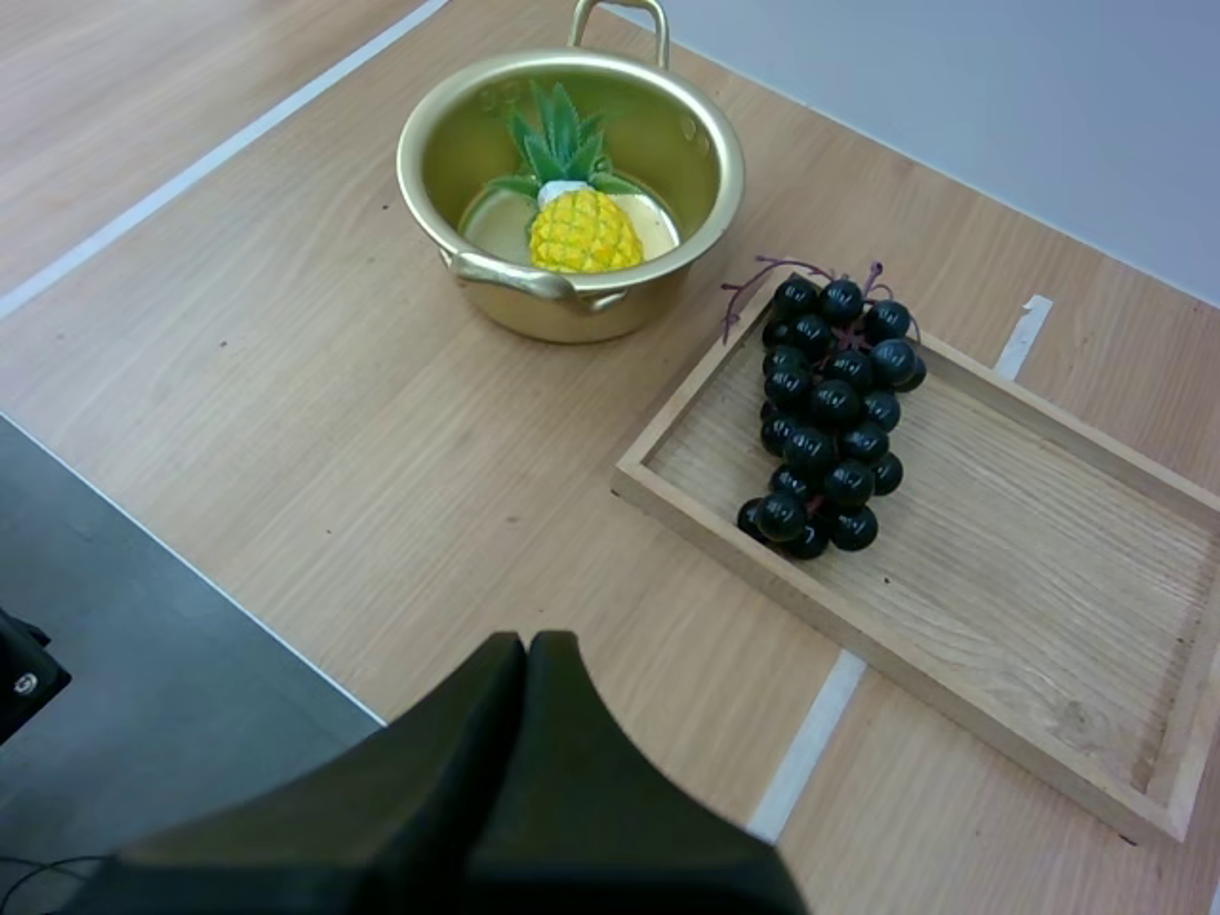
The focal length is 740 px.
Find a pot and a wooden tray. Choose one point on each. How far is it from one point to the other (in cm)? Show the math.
Pot: at (671, 142), depth ≈ 40.0 cm
Wooden tray: at (1036, 589), depth ≈ 33.2 cm
Gap across the image ≈ 28.2 cm
Depth gap = 40.0 − 33.2 = 6.8 cm
Total distance = √(gap across the image² + depth gap²) = √(28.2² + 6.8²) = 29.0 cm
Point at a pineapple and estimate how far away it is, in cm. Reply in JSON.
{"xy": [582, 233], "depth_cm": 35.5}
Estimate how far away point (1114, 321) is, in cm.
42.0
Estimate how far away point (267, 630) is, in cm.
31.3
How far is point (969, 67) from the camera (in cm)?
41.4
